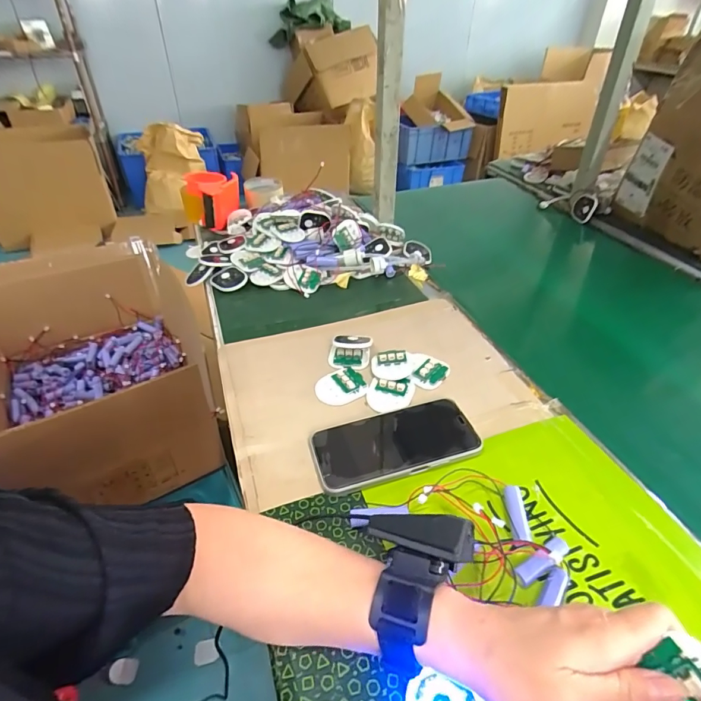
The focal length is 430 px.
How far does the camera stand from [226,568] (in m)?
0.29

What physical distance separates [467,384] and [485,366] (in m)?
0.04

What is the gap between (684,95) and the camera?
0.72 meters

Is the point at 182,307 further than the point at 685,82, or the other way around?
the point at 182,307

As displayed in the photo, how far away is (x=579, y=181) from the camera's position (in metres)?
0.90

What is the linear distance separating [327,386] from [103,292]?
23.05 inches

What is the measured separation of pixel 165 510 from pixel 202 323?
2.545 feet

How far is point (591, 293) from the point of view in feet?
3.15

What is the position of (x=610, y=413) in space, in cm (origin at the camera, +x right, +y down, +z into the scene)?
(59.2, 14.2, 97.2)

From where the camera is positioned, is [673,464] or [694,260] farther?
[673,464]

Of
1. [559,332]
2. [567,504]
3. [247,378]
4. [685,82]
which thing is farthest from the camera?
[559,332]

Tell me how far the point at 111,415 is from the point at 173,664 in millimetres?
683

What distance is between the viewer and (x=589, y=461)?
16.56 inches

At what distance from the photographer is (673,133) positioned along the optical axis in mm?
742

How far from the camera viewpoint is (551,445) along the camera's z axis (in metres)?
0.43

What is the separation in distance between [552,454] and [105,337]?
0.82 m

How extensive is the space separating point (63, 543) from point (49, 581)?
0.062 ft

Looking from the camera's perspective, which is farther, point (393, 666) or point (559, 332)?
point (559, 332)

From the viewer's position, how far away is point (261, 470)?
1.373 feet

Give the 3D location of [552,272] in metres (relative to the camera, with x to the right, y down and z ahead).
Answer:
(0.490, -0.188, 1.040)

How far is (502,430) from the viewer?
44.9 cm

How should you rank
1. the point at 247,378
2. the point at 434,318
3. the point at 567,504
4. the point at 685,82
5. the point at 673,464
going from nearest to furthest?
1. the point at 567,504
2. the point at 247,378
3. the point at 434,318
4. the point at 685,82
5. the point at 673,464

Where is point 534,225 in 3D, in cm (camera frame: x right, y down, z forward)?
(49.2, -33.3, 114.1)
